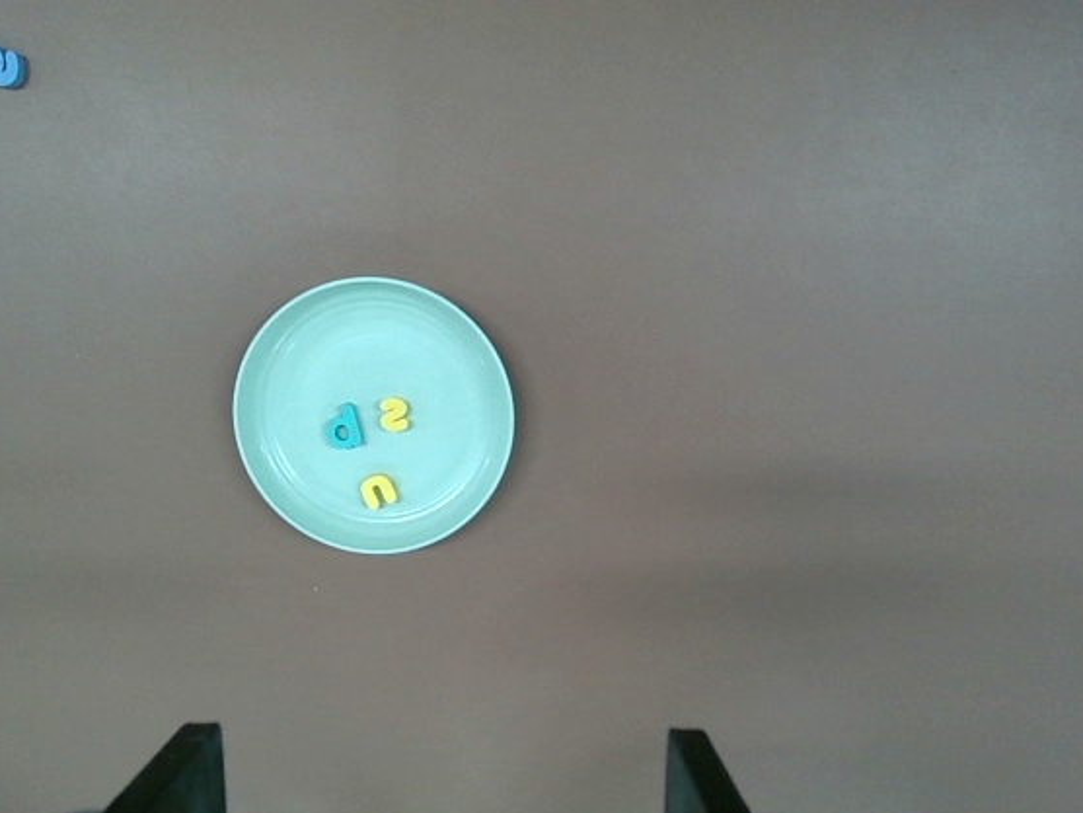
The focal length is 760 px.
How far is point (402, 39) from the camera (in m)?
0.50
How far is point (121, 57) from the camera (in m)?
0.50
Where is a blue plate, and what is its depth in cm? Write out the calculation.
Position in the image: (355, 346)
Edges: (234, 415), (513, 415)
Apparent span = 513 - 234 = 279 px
Physical span ≈ 19.8 cm
Depth = focal length · physical span / apparent span = 760 · 19.8 / 279 = 53.9 cm
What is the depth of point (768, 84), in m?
0.51
